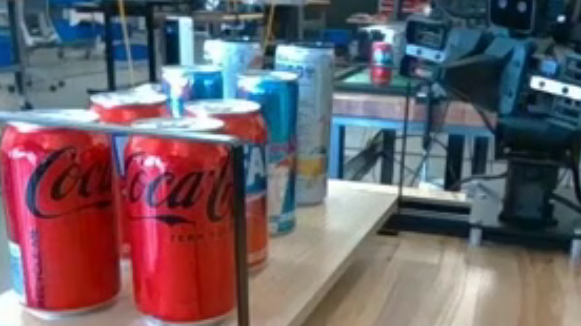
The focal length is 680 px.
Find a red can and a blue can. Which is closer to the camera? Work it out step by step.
Red can: pixel (57, 173), depth ~ 40.1 cm
Blue can: pixel (268, 89), depth ~ 56.4 cm
Depths: 40.1 < 56.4
Closer: red can
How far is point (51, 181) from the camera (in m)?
0.40
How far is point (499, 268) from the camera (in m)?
0.68
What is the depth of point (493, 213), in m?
0.78
